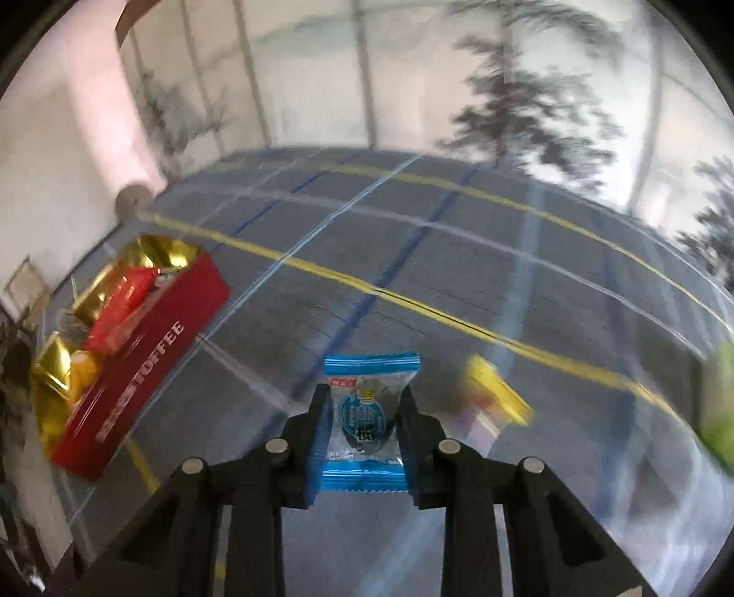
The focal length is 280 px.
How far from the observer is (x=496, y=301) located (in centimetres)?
20.1

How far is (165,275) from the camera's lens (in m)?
0.240

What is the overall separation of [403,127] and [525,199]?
72.3 cm

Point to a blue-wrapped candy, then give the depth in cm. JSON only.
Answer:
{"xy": [367, 413], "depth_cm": 10.7}

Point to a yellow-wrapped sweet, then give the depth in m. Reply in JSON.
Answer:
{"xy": [498, 394], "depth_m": 0.136}

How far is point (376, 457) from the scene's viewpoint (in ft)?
0.344

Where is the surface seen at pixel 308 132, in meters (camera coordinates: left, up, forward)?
(0.218, 0.763, 0.974)

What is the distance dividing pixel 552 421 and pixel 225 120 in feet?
5.414

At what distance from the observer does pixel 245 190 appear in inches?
15.97

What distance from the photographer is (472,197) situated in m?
0.312

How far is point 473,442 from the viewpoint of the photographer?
138mm

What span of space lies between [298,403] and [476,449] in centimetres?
10.9

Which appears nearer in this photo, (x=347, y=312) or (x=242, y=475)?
(x=242, y=475)

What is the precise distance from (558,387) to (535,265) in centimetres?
12.5

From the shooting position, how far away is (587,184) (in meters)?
0.605

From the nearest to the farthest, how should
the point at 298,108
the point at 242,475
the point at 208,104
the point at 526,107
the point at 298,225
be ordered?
the point at 242,475, the point at 298,225, the point at 526,107, the point at 298,108, the point at 208,104

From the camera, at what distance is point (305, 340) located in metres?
0.196

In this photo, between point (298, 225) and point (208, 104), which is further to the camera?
point (208, 104)

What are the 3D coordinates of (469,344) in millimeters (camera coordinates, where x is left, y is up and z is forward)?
(-73, -18, 180)
